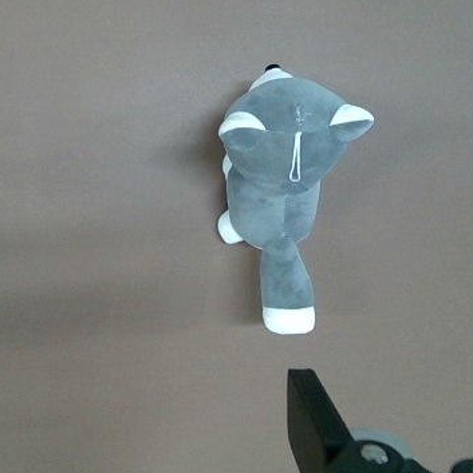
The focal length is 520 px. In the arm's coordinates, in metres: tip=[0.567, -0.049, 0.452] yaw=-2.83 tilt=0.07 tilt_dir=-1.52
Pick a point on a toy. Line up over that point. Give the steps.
Toy: pixel (290, 127)
Where the gripper would land: (149, 222)
Offset right in the picture ≈ 0.128 m
Offset up in the picture ≈ 0.100 m
Picture right, in the arm's axes = (cos(yaw), sin(yaw)) = (cos(-2.83), sin(-2.83)) = (-0.952, -0.307)
Picture up, in the arm's axes = (-sin(yaw), cos(yaw)) = (0.307, -0.952)
Move = offset right × picture right + offset up × picture up = 0.128 × (-0.952, -0.307) + 0.100 × (0.307, -0.952) = (-0.091, -0.134) m
New position = tip + move = (0.567, -0.049) + (-0.091, -0.134) = (0.476, -0.183) m
Distance to move = √((-0.091)² + (-0.134)²) = 0.162 m
Lined up before the move (within 0.02 m)? 0.162 ≥ 0.02, so no
